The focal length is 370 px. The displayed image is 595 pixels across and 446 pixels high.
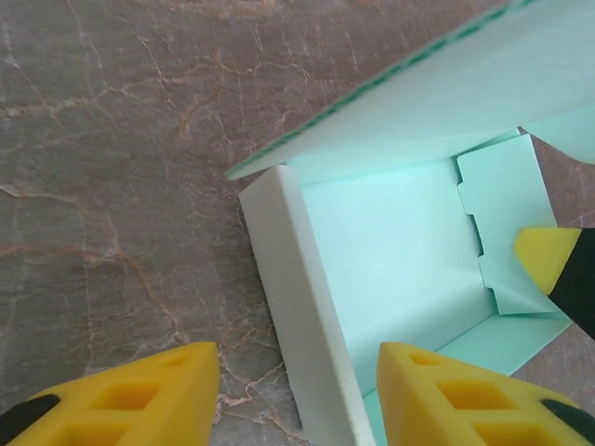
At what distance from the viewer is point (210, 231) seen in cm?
14.1

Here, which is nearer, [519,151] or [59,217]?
[59,217]

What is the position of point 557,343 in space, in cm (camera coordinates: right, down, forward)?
(18.3, 8.3, 25.0)

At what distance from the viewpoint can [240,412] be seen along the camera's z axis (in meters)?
0.14

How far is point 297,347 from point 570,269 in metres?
0.13

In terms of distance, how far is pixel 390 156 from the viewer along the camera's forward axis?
0.512 ft

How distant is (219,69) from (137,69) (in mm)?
34

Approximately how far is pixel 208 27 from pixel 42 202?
98mm

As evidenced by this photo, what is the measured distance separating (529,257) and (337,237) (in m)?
0.11

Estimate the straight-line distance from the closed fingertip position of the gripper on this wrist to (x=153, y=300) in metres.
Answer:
0.06

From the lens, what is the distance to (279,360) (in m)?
0.15

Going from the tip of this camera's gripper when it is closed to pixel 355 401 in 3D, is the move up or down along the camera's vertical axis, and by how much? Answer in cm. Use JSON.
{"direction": "down", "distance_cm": 1.8}

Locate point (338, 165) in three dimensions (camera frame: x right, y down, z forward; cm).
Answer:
(1.8, -2.3, 14.3)

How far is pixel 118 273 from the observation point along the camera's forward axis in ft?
0.40

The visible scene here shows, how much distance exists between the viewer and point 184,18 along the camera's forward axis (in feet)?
0.49

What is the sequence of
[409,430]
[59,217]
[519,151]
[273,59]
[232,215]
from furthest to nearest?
[519,151] > [273,59] > [232,215] > [59,217] > [409,430]

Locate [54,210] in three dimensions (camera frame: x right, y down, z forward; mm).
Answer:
(-77, -4, 117)

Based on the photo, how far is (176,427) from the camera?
6.4cm

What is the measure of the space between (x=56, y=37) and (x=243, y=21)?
3.00 inches

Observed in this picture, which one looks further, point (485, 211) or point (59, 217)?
point (485, 211)

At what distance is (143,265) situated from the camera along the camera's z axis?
0.418ft

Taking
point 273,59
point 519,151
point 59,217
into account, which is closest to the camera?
point 59,217

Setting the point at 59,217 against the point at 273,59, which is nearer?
the point at 59,217

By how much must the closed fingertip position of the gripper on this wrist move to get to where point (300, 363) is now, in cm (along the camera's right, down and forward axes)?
(0.2, 1.5, 3.6)

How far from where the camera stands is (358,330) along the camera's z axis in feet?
0.55

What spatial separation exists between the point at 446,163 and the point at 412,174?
31 mm

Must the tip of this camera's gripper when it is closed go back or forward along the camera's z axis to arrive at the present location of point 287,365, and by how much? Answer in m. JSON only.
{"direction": "forward", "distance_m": 0.049}
